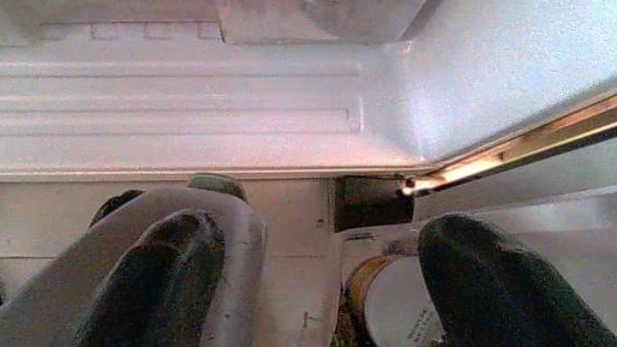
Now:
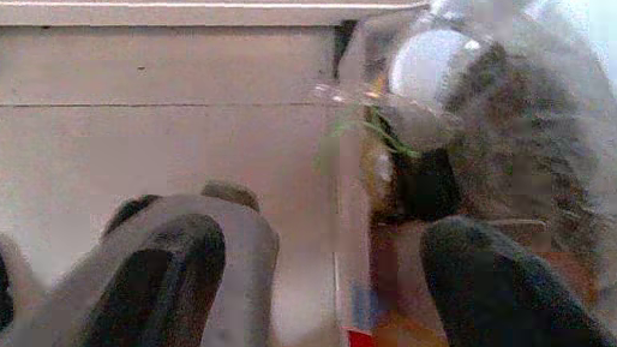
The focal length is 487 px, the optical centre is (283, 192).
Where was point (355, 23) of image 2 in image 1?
[357, 177]
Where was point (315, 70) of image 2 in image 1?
[314, 219]
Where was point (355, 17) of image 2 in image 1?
[355, 174]
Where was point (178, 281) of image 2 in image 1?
on the gripper
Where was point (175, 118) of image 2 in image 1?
hidden
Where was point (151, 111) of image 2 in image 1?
hidden
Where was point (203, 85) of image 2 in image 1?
hidden
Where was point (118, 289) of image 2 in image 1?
on the gripper
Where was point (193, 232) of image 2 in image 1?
on the gripper
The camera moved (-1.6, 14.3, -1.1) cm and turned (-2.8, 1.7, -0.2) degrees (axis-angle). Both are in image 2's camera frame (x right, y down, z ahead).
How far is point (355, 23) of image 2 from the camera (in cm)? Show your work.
Match in image 1: (357, 177)
Lens distortion: small
Without the rotation = (357, 177) rotated by (2.8, -1.7, 0.2) degrees = (343, 153)
Disparity in y = 153 - 23 = 130 px
Pixels from centre = 153 - 192 = -39 px
Depth = (focal length * move down - pixels from centre * move ahead) / disparity = (487 * 14.3 - (-39) * (-1.1)) / 130 = (6964.1 - 42.9) / 130 = 6921.2 / 130 = 53.2 cm
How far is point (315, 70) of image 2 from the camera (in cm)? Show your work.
Match in image 1: (314, 219)
Lens distortion: small
Without the rotation = (314, 219) rotated by (2.8, -1.7, 0.2) degrees = (299, 195)
Disparity in y = 195 - 70 = 125 px
Pixels from centre = 195 - 192 = 3 px
Depth = (focal length * move down - pixels from centre * move ahead) / disparity = (487 * 14.3 - 3 * (-1.1)) / 125 = (6964.1 - (-3.3)) / 125 = 6967.4 / 125 = 55.7 cm
